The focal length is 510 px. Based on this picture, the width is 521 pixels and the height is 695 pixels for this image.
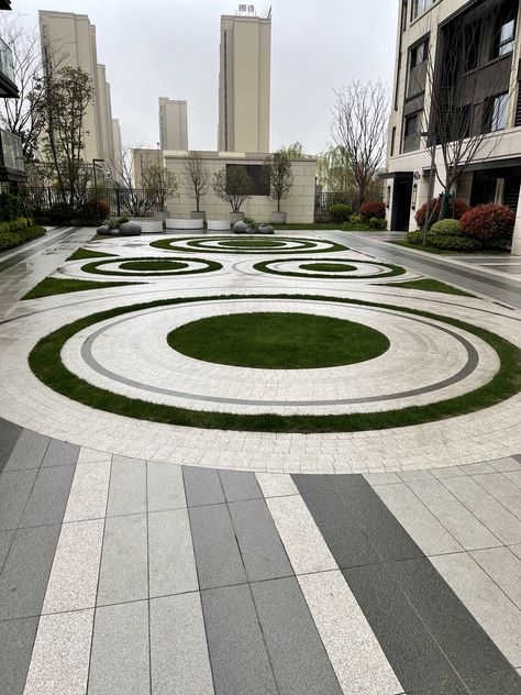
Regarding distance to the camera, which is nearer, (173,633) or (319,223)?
(173,633)

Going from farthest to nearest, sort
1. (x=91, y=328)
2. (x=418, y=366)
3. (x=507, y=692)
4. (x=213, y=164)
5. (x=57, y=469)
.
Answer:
(x=213, y=164), (x=91, y=328), (x=418, y=366), (x=57, y=469), (x=507, y=692)

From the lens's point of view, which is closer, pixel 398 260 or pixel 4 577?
pixel 4 577

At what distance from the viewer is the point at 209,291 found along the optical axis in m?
12.9

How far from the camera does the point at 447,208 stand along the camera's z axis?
25266mm

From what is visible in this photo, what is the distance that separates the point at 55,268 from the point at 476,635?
16.4 metres

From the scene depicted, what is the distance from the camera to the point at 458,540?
11.8 ft

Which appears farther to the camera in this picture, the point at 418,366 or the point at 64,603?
the point at 418,366

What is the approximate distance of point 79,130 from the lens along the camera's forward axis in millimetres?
40344

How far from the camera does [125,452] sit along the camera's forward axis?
4.84 metres

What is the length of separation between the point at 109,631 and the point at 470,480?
3.13 meters

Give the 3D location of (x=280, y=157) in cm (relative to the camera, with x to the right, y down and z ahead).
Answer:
(156, -1458, 3950)

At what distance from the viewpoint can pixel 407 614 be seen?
292 centimetres

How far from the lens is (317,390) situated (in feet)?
21.3

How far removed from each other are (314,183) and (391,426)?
126 ft

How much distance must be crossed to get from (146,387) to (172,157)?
37.3m

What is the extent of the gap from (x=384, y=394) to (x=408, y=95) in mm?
31587

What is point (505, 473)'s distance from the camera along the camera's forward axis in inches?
179

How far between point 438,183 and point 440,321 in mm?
20142

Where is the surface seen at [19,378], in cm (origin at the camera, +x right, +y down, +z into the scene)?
(-320, 42, 682)

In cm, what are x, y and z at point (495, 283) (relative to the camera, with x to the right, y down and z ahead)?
(686, -188, 1501)

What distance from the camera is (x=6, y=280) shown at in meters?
14.5

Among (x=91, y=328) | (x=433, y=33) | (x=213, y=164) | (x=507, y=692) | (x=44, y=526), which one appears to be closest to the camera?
(x=507, y=692)
